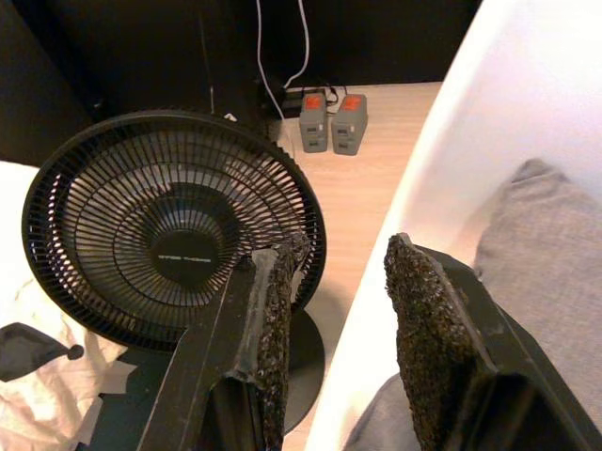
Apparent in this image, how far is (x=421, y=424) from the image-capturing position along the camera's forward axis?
81 mm

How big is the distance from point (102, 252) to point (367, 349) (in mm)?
311

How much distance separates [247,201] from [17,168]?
413 millimetres

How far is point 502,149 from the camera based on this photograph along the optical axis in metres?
0.327

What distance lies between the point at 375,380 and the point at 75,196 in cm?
34.9

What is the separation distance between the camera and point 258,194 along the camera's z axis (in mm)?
423

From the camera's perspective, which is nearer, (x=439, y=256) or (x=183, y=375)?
(x=183, y=375)

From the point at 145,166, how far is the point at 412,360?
1.205 ft

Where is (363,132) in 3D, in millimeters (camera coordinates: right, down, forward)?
(221, -307, 1354)

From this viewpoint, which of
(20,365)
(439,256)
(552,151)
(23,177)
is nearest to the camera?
(439,256)

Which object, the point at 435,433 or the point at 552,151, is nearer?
the point at 435,433

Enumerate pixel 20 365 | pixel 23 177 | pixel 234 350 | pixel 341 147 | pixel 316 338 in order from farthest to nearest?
1. pixel 341 147
2. pixel 316 338
3. pixel 23 177
4. pixel 20 365
5. pixel 234 350

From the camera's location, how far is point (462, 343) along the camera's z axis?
6.5 centimetres

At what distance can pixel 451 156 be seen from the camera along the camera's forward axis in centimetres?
33.5

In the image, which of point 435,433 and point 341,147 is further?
point 341,147

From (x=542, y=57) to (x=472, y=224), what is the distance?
0.153 metres

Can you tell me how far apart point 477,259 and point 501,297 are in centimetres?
5.7

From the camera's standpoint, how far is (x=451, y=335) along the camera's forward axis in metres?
0.067

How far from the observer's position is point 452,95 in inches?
11.95

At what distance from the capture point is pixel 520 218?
32.4 cm

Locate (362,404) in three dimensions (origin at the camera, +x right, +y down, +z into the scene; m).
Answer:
(0.053, 0.158, 0.327)

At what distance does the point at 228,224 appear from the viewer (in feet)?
1.413

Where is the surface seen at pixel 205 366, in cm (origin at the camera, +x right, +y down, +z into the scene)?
(-1.6, 2.4, 6.3)
